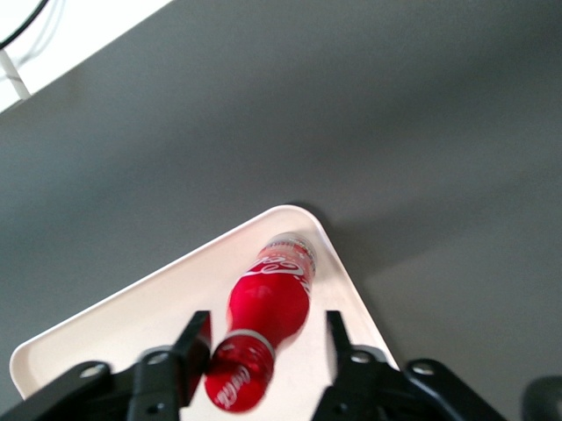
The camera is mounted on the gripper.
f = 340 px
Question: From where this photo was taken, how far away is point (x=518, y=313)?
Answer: Around 30.1 centimeters

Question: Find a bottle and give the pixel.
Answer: (x=268, y=305)

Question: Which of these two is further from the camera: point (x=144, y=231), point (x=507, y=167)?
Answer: Point (x=144, y=231)

